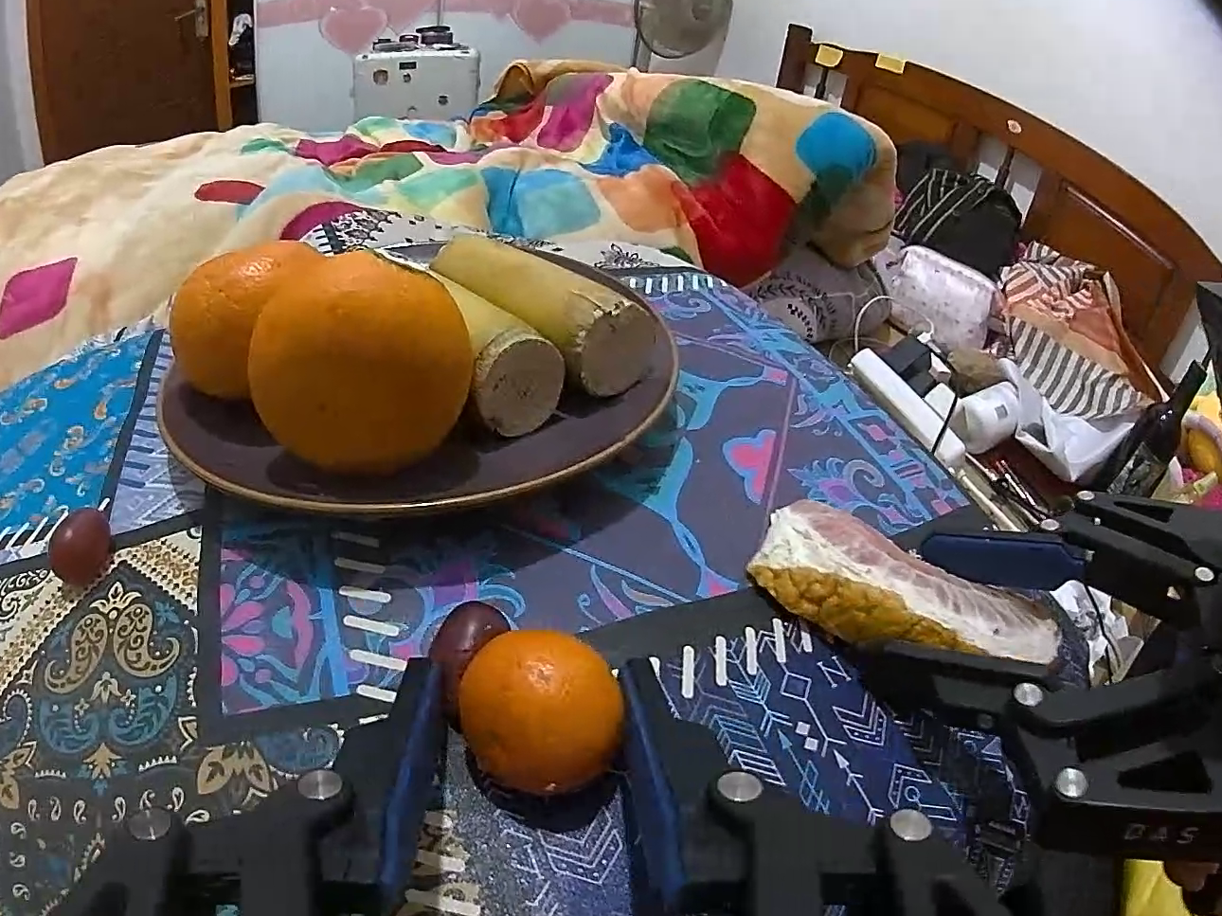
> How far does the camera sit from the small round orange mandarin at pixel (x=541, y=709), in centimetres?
about 9.9cm
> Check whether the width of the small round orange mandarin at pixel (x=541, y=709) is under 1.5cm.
no
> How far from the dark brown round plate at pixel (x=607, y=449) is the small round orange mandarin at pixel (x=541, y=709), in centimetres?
about 8.3cm
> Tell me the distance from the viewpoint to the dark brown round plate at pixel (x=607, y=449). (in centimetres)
about 16.0cm
